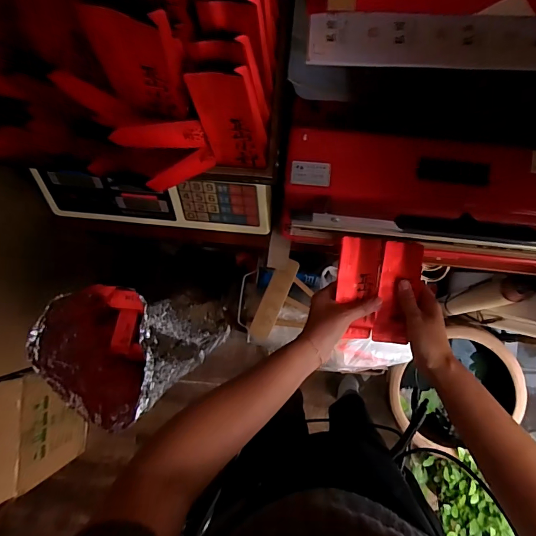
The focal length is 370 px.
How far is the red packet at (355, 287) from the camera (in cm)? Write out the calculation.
Edges: (363, 237), (350, 338)
Real span ≈ 13.6 cm
Span in pixels = √((363 - 350)² + (338 - 237)²) = 102 px
Distance from the camera = focal length · real span / span in pixels = 370 · 13.6 / 102 = 49.3 cm
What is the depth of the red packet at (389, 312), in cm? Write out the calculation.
Edges: (405, 241), (391, 343)
Real span ≈ 13.6 cm
Span in pixels = √((405 - 391)² + (343 - 241)²) = 103 px
Distance from the camera = focal length · real span / span in pixels = 370 · 13.6 / 103 = 48.9 cm
